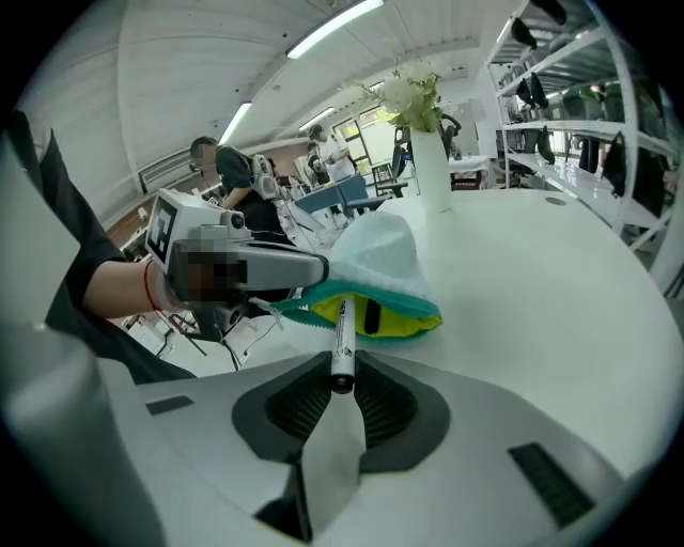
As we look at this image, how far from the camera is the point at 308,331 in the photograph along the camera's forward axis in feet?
0.67

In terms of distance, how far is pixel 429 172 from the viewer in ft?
0.93

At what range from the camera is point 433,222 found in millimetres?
306

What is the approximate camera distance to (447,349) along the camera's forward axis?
124 millimetres

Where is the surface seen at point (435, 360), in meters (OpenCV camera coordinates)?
(0.081, 0.077, 0.122)

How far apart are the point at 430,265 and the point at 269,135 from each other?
5306 mm

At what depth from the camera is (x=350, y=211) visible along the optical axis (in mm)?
1858

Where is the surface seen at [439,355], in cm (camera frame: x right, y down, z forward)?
(8.6, 7.4, 12.4)

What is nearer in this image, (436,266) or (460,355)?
(460,355)

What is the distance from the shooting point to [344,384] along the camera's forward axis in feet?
0.29

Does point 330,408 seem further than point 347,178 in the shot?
No

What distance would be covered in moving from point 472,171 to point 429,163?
1847mm

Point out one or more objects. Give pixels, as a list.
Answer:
- pen (343,338)

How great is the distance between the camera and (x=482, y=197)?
322mm

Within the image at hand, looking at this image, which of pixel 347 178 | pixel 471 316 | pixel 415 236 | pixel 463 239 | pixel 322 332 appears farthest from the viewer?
pixel 347 178

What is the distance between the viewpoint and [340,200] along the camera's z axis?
1.76m

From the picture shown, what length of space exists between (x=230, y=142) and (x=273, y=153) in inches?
50.48

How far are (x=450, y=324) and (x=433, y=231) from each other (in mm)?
203
